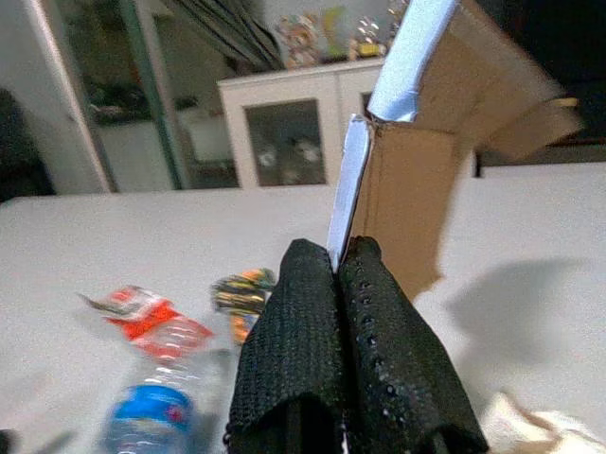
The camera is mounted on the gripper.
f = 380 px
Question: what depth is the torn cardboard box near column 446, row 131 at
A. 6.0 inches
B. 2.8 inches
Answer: A.

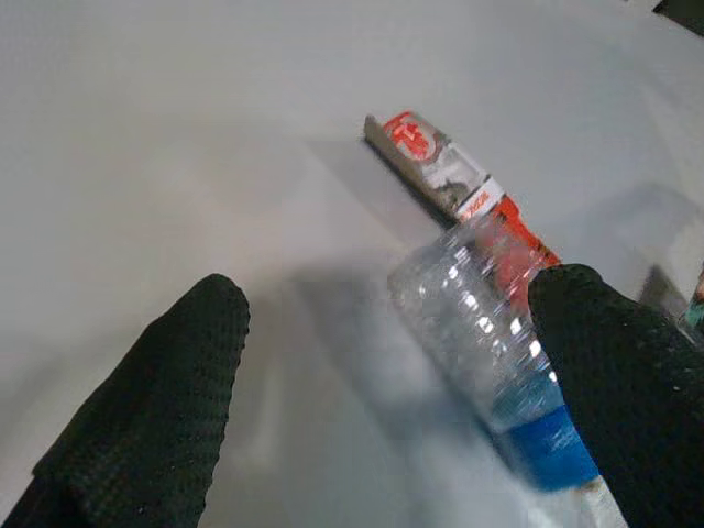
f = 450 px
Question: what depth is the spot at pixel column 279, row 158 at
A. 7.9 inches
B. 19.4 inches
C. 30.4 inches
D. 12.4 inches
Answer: A.

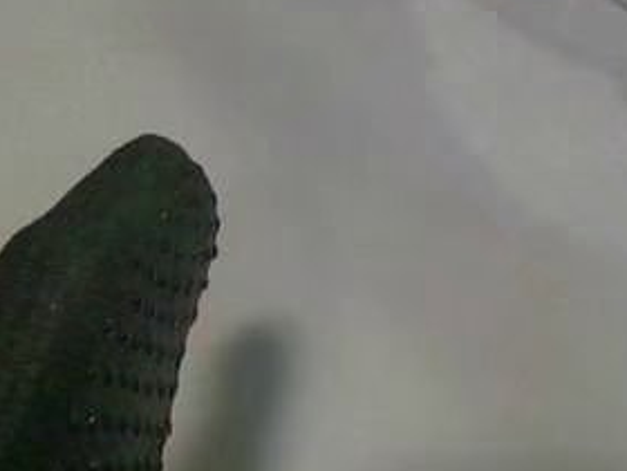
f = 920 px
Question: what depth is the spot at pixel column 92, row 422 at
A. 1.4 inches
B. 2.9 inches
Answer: B.

